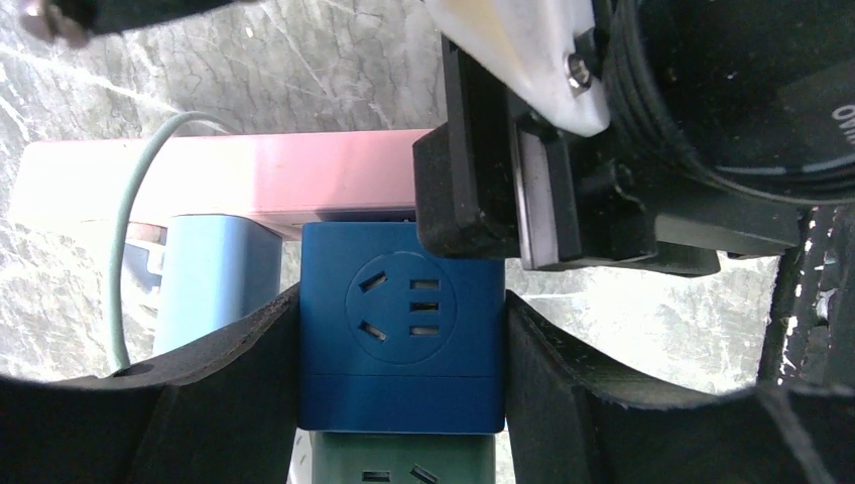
The width of the blue cube plug at (401, 308) is 56 millimeters.
Checking the blue cube plug at (401, 308) against the pink power strip at (286, 180), the one with less depth is the blue cube plug.
